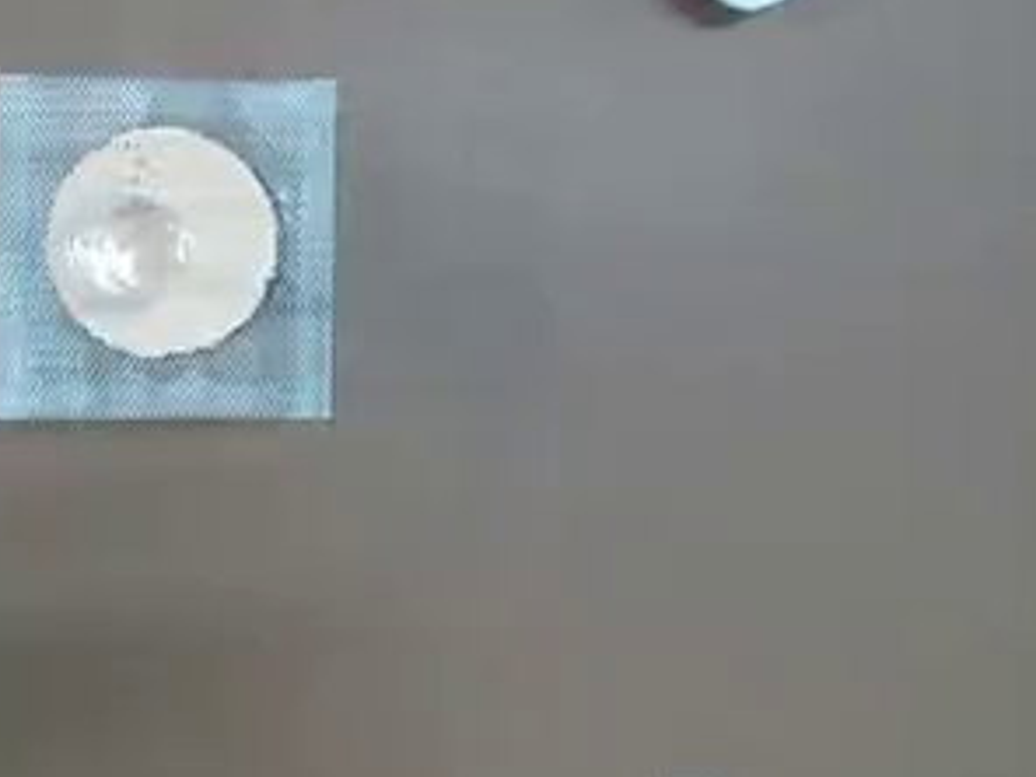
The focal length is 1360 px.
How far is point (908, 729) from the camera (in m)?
0.632
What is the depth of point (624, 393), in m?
0.626
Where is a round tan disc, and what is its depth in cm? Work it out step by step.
Position in the image: (162, 222)
Endpoints: (82, 162), (243, 323)
Size in the image = √((243 - 82)² + (323 - 162)²) = 228 px
Actual size ≈ 8.3 cm
Depth = focal length · actual size / size in the image = 1360 · 8.3 / 228 = 49.5 cm
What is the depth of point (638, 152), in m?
0.622
